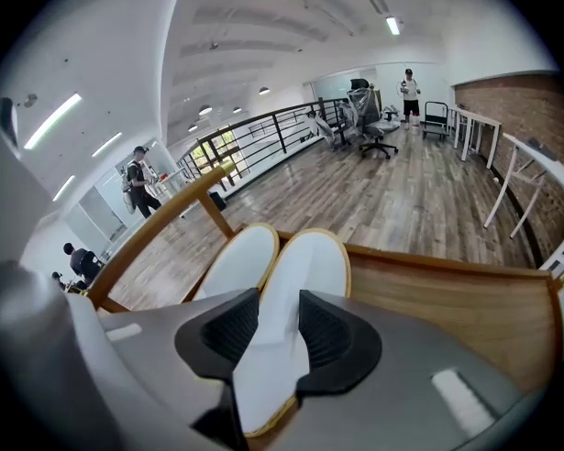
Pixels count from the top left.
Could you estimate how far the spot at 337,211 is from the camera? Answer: The spot at 337,211 sits about 1.21 m away.
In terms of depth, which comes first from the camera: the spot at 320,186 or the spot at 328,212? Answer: It looks like the spot at 328,212 is nearer.
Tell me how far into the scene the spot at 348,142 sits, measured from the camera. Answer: Looks like 2.27 m.
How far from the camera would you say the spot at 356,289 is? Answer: Somewhere near 0.15 m.
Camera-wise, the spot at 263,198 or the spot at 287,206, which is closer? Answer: The spot at 287,206 is in front.
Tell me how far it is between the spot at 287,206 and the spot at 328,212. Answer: About 0.47 m, straight-line.
